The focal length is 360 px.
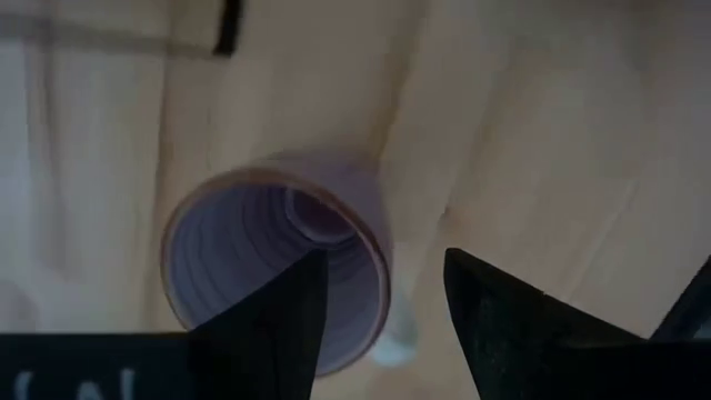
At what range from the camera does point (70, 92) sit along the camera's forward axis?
0.744 ft

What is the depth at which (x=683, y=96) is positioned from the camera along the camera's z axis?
19.9 centimetres

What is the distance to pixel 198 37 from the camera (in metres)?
0.21

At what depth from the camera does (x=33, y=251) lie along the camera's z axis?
0.26 metres

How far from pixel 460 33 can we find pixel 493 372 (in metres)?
0.18

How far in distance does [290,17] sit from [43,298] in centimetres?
28.1

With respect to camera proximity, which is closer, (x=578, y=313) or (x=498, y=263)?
(x=578, y=313)

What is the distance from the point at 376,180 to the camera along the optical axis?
0.760 ft

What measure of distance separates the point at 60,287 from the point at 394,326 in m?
0.26

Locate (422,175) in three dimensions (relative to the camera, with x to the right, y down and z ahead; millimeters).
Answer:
(41, -18, 230)

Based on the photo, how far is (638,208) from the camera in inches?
8.71

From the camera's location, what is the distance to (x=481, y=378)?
3.22 inches

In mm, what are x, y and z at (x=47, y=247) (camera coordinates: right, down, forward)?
(-229, 32, 262)

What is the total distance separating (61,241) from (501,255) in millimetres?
314

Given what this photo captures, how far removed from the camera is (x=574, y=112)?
0.686 feet

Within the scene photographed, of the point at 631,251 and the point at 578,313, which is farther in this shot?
the point at 631,251

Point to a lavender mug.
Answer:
[256,257]
